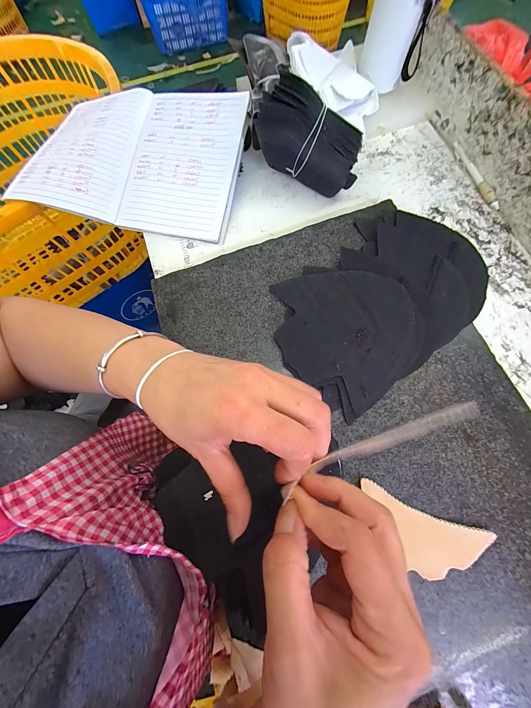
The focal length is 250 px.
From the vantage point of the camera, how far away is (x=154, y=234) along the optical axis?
1.271 feet

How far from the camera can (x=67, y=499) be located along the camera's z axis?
0.169 metres

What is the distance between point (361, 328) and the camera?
1.002ft

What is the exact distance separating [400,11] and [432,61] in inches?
4.06

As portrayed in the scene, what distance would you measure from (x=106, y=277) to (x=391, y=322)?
653 millimetres

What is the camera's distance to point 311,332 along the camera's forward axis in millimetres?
312

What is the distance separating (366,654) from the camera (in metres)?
0.109

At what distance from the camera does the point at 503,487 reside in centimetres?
26.7

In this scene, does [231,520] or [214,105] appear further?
[214,105]

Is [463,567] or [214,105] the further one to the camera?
[214,105]

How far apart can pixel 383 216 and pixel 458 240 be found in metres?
0.103

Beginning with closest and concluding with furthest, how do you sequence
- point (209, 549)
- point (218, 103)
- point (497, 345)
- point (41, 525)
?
point (41, 525)
point (209, 549)
point (497, 345)
point (218, 103)

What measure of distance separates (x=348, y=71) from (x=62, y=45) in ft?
1.823

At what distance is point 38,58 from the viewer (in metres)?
0.516

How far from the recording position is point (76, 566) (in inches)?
6.28

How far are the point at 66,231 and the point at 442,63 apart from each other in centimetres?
69.8

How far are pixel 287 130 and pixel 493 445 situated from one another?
0.465 m

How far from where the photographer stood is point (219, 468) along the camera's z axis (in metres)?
0.165

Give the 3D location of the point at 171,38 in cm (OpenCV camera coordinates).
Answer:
(-59.9, -201.1, 156.9)

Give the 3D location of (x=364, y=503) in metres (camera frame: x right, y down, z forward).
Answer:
(0.059, 0.089, 0.146)

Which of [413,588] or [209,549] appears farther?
[413,588]

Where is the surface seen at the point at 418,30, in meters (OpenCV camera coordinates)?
(0.225, -0.476, 0.362)

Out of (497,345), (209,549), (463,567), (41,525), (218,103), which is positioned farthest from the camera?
(218,103)
